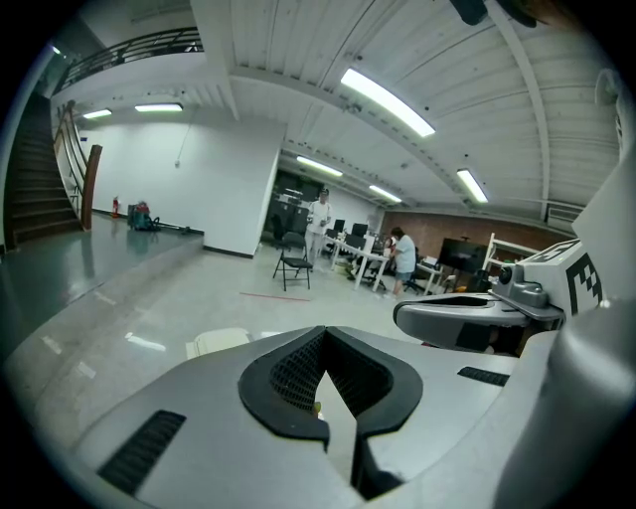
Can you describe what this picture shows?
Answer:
A wide fisheye view past a grey and black robot gripper shows a large workspace with a staircase on the left, a black folding chair, and two people near white desks with monitors.
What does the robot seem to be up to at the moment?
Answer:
It seems to be idle or moving about an open room, with nothing clearly held in its gripper.
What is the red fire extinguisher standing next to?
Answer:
The white wall, near the staircase
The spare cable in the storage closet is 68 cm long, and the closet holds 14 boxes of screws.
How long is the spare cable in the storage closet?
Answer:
The spare cable is 68 cm long.
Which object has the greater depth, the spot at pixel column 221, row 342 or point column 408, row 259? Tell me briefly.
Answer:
Farther: point column 408, row 259
